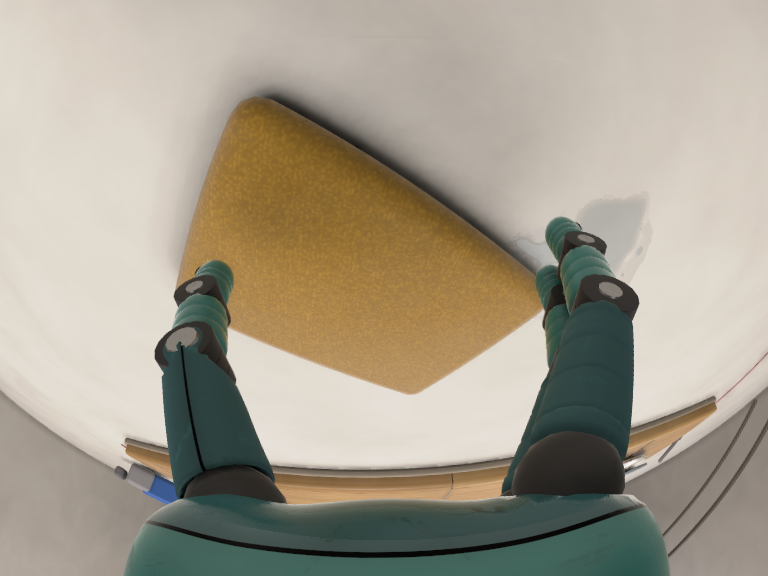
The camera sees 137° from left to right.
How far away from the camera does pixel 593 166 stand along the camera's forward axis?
164 millimetres

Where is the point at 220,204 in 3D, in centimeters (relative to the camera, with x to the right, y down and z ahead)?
(-8.6, -4.4, 15.0)

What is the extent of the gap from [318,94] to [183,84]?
0.079 m

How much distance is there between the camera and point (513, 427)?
455mm

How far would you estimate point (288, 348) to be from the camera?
23.8 centimetres

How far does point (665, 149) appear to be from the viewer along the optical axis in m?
0.146

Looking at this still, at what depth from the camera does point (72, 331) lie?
0.286 meters

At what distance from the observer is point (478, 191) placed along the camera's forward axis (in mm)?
181

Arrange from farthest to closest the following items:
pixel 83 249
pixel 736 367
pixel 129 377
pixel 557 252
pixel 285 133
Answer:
pixel 736 367, pixel 129 377, pixel 83 249, pixel 285 133, pixel 557 252

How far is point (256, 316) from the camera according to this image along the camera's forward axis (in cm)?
21.2

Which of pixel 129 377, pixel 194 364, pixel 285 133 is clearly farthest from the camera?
pixel 129 377

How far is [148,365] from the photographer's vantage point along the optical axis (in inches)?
12.88

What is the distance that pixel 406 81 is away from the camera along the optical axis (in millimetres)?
137

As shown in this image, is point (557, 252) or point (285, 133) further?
point (285, 133)

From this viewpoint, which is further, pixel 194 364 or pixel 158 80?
pixel 158 80

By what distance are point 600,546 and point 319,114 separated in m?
0.183

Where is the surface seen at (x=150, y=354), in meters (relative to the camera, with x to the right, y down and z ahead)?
(-0.279, 0.080, 0.308)

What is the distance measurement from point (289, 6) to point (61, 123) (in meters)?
0.183

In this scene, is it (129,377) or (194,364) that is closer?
(194,364)

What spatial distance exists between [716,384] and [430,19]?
1022 millimetres

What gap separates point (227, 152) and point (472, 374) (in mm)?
302

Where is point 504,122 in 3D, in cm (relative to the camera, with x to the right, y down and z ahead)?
(6.5, -9.0, 15.0)

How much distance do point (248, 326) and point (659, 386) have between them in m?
0.655
